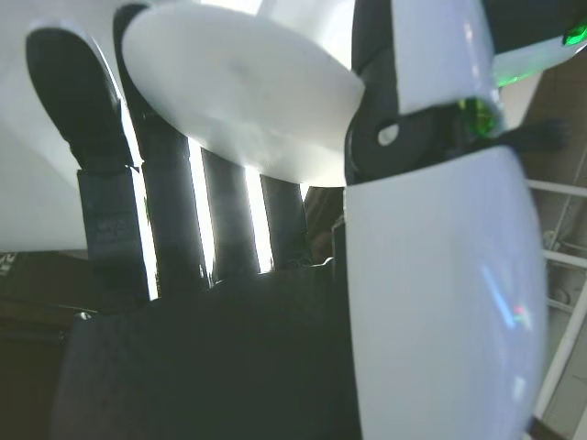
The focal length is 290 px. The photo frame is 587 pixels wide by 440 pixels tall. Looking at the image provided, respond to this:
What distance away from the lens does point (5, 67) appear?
0.831ft

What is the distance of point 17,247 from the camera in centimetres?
31.6

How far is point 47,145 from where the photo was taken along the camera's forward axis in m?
0.293

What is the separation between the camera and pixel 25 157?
0.286 metres

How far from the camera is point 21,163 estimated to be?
0.938 ft

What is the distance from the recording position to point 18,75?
0.261 m

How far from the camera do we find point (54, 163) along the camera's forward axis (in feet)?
0.994

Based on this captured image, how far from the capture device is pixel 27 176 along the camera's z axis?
11.55 inches

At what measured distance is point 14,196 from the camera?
0.294 metres
